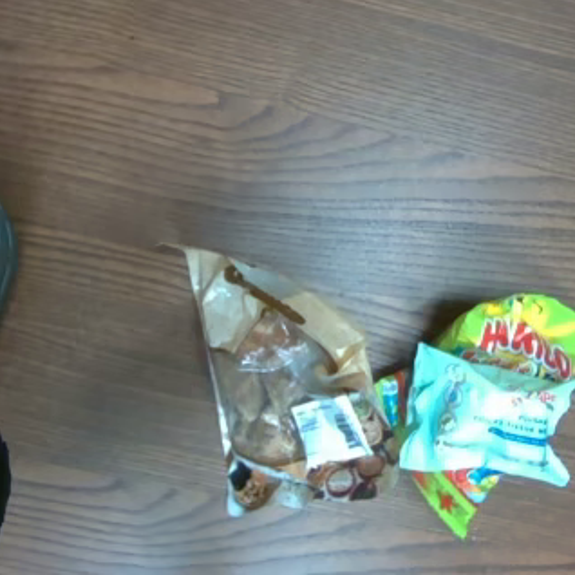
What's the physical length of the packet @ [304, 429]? approximately 6.3 inches
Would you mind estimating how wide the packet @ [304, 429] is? approximately 4.2 inches
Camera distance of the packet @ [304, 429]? approximately 15.4 inches
